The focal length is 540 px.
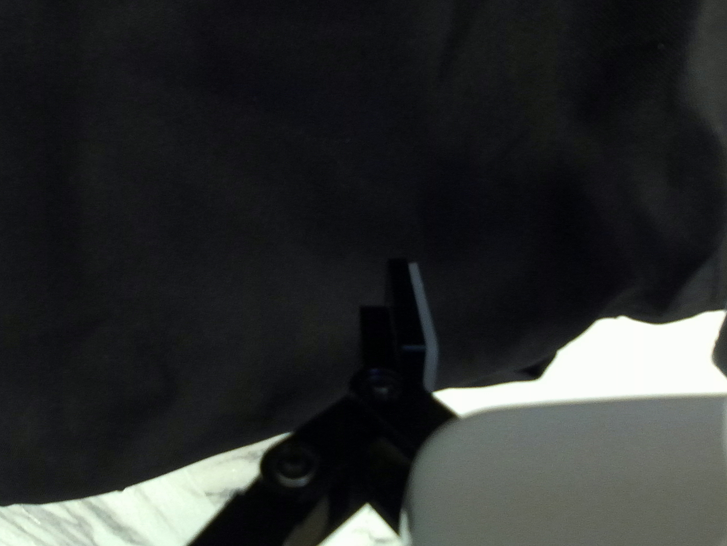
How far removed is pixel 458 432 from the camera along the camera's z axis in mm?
75

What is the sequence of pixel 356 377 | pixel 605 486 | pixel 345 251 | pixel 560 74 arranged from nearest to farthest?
1. pixel 605 486
2. pixel 356 377
3. pixel 560 74
4. pixel 345 251

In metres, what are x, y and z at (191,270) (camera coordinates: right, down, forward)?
(-0.060, -0.001, 0.187)

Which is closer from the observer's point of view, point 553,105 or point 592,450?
point 592,450

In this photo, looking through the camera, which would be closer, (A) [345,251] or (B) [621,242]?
(B) [621,242]

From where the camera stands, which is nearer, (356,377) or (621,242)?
(356,377)

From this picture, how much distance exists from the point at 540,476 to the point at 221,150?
0.137 metres

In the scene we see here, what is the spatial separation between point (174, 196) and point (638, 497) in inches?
6.13

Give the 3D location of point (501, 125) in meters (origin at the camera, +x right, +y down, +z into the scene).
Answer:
(0.038, -0.041, 0.156)

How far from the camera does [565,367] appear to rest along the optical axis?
0.206 metres

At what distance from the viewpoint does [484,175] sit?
0.532 feet

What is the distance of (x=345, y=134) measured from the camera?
0.163 metres

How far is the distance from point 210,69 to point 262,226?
0.049 meters

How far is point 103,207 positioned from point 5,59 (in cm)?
5.4

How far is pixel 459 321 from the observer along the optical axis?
7.19 inches

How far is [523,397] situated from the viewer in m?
0.214

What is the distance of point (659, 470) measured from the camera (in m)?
0.069

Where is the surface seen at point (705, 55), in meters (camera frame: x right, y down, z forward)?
(0.084, -0.053, 0.139)

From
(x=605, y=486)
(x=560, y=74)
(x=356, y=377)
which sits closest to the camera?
(x=605, y=486)

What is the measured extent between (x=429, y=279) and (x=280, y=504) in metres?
0.104

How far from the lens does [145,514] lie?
27.7cm

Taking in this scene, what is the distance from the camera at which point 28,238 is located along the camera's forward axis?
0.633ft

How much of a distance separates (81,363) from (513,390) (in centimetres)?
16.9
